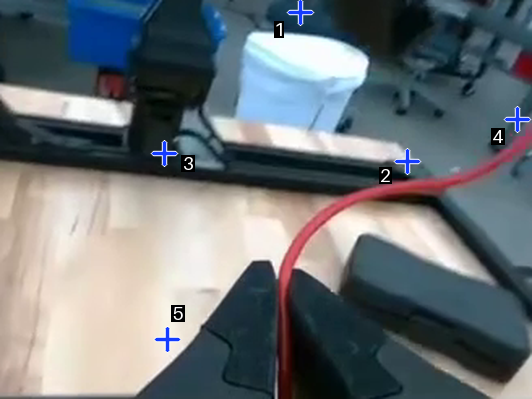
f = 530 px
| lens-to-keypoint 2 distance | 76.4 centimeters |
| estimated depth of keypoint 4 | 325.4 centimeters |
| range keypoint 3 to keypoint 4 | 317.7 centimeters |
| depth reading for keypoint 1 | 257.4 centimeters |
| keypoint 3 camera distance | 55.5 centimeters |
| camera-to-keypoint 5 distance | 38.0 centimeters |
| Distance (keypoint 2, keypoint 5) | 49.7 centimeters |
